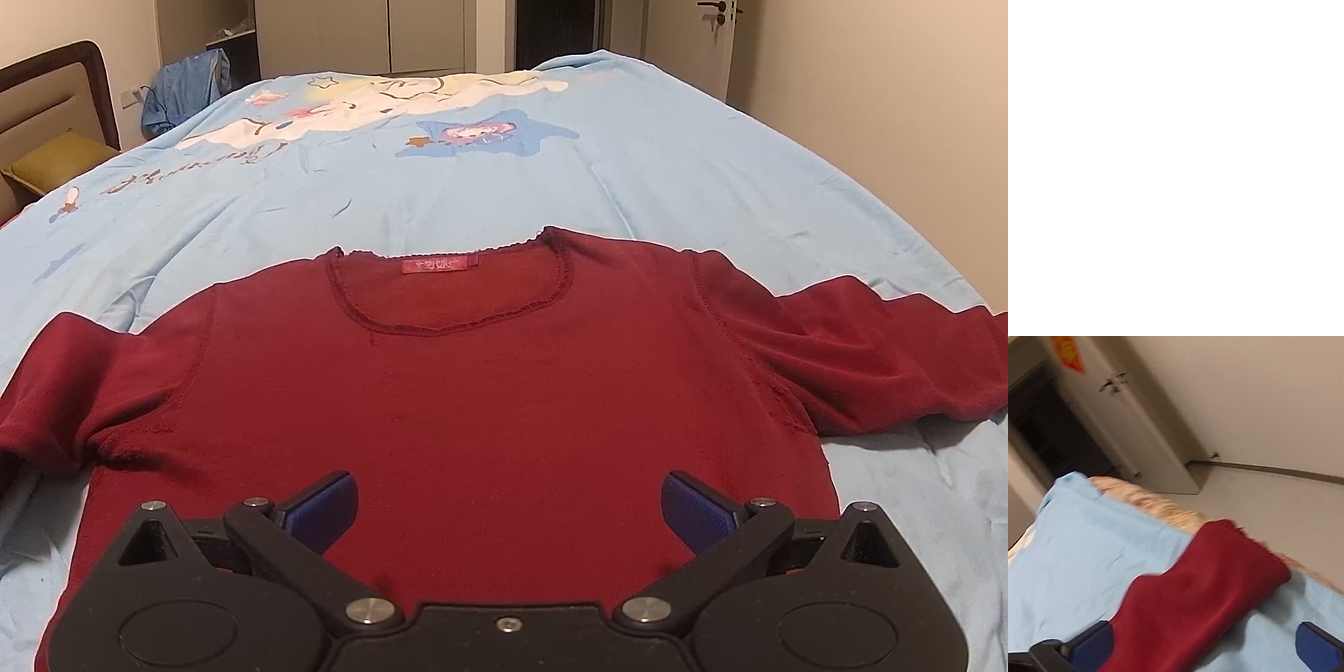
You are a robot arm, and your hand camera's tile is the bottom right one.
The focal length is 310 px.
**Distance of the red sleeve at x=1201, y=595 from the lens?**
19.4 centimeters

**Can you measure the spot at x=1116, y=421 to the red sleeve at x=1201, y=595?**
248.7 centimeters

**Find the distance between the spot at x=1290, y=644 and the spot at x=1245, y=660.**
2.8 centimeters

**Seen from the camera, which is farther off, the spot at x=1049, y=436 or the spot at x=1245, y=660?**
The spot at x=1049, y=436

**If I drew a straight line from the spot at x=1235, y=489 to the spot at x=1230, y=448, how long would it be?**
28.9 centimeters

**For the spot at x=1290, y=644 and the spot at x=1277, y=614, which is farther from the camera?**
The spot at x=1277, y=614

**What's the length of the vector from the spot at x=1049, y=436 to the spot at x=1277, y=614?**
431.1 centimeters

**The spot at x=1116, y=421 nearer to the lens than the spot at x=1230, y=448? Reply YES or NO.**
NO

